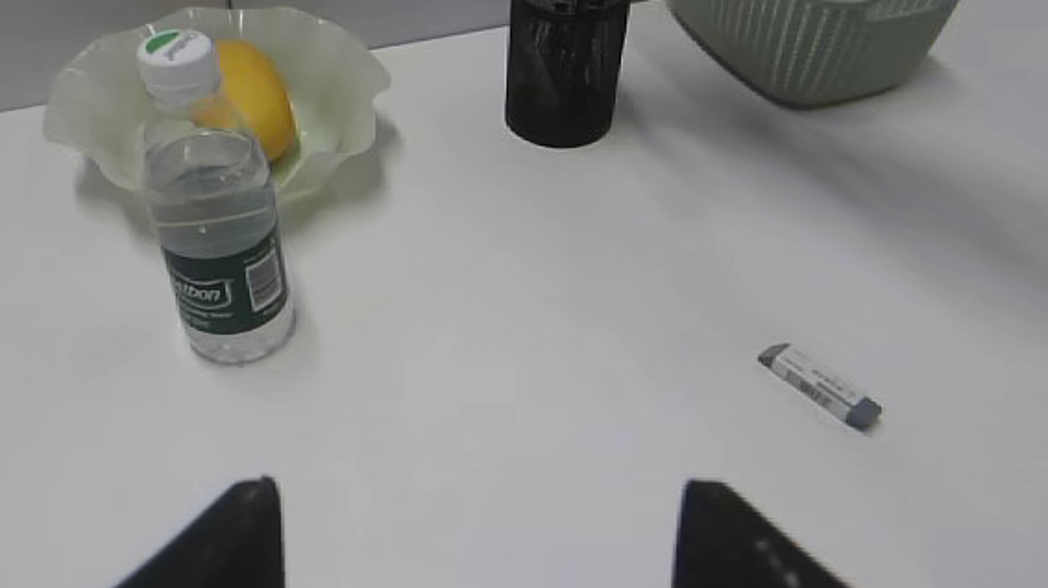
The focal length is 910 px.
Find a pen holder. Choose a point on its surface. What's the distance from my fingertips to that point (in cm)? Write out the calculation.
Where the fingertips would meet: pixel (474, 541), depth ~ 12.0 cm
Pen holder: pixel (564, 39), depth ~ 58.0 cm
Ahead = object depth - fingertip depth = 58.0 - 12.0 = 46.0 cm
Right of the fingertips ~ 6.6 cm
Down from the fingertips ~ -19.8 cm
Straight-line distance = sqrt(ahead**2 + right**2 + down**2) = sqrt(46.0**2 + 6.6**2 + (-19.8)**2) = 50.5 cm
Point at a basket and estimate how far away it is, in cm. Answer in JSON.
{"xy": [836, 37], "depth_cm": 61.7}
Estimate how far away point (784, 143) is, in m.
0.642
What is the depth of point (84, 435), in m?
0.450
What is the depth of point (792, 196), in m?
0.597
